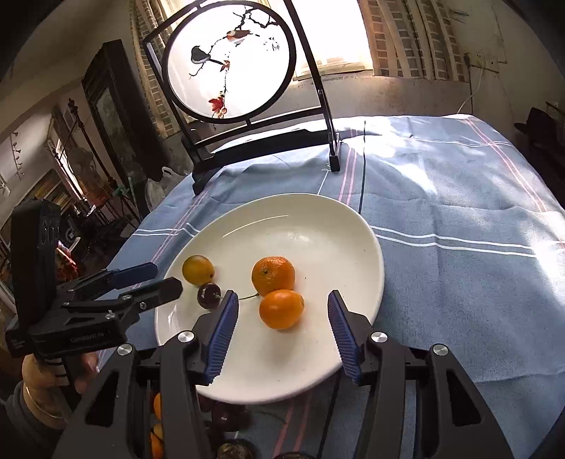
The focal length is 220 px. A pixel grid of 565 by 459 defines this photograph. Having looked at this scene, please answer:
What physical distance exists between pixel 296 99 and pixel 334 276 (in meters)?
1.068

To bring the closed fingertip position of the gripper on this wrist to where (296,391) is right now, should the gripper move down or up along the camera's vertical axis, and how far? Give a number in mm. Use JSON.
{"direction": "down", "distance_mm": 65}

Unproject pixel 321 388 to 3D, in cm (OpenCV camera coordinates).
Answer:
(3.0, 11.8, 14.3)

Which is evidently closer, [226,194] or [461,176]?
[461,176]

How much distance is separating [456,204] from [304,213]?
0.214 meters

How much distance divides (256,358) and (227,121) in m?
0.457

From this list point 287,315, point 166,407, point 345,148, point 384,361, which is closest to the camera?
point 166,407

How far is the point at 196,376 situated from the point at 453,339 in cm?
18.5

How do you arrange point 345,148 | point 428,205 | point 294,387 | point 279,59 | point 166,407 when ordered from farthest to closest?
point 345,148, point 279,59, point 428,205, point 294,387, point 166,407

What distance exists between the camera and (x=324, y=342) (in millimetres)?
163

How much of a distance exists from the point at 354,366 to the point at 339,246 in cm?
16.9

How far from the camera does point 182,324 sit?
217mm

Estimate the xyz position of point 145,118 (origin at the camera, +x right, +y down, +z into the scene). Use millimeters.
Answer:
(-1023, -906, 1177)

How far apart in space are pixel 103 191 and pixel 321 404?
2813 mm

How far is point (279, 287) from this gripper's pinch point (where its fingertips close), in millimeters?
69

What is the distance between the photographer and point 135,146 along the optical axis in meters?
1.196

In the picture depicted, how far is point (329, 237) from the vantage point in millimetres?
243

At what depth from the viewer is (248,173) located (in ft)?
1.527

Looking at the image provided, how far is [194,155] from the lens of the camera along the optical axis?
49.5cm

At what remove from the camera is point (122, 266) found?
372 mm

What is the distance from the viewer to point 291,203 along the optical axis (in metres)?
0.285

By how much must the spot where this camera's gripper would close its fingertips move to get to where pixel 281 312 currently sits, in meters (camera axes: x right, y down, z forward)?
(-0.003, 0.022, 0.043)

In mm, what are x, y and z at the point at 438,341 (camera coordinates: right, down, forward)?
(126, 82, 129)

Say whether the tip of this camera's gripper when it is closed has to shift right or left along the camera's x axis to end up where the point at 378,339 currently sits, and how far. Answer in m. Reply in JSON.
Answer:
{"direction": "right", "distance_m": 0.035}

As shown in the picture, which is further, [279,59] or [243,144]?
[243,144]

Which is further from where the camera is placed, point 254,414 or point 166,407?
point 254,414

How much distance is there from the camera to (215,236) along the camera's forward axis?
0.991 ft
